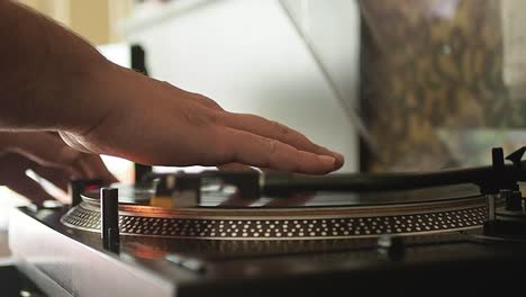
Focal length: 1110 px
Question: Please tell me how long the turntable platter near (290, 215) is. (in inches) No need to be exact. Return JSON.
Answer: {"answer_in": 13}

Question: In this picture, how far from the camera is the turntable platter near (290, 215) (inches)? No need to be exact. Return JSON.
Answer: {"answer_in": 33}

